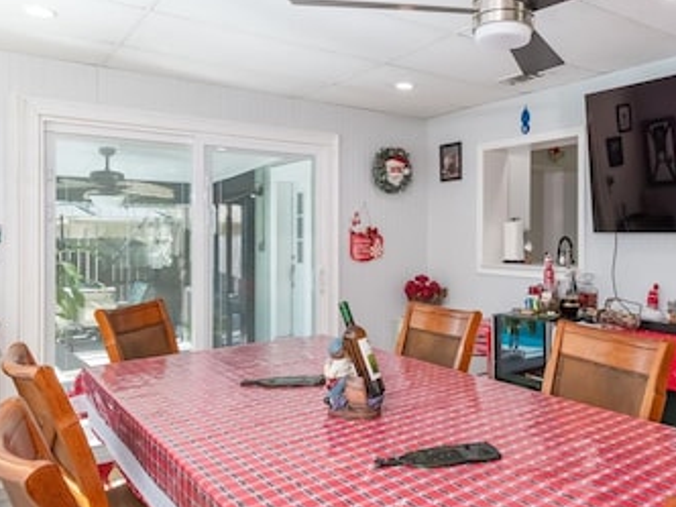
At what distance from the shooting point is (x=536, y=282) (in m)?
4.13

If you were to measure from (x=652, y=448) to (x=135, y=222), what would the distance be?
3523 mm

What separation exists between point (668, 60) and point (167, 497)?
327 cm

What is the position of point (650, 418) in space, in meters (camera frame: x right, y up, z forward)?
(0.93, -0.49, 1.67)

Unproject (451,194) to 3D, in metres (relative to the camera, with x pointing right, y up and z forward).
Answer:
(0.97, 0.50, 4.85)

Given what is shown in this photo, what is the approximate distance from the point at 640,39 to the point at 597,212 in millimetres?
1088

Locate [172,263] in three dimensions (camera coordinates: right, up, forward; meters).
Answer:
(-1.09, -0.06, 4.23)

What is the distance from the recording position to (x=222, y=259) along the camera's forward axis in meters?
4.43

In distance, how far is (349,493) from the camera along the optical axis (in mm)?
1204

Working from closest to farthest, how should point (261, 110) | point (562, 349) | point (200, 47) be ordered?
point (562, 349) < point (200, 47) < point (261, 110)

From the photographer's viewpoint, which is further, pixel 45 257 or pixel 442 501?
pixel 45 257

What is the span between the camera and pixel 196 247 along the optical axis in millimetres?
4228

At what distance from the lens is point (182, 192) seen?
424cm

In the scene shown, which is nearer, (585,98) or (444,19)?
(444,19)

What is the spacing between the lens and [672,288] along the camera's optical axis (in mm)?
3246

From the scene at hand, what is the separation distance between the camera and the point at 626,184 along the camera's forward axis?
3294 mm

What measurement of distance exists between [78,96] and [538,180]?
4408mm

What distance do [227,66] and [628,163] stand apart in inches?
98.4

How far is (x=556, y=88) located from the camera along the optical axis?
12.7 ft

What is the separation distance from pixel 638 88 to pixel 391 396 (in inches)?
94.7

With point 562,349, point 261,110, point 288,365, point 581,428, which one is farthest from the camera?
point 261,110

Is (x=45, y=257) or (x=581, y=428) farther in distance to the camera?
(x=45, y=257)

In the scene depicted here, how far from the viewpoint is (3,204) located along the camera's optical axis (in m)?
3.68
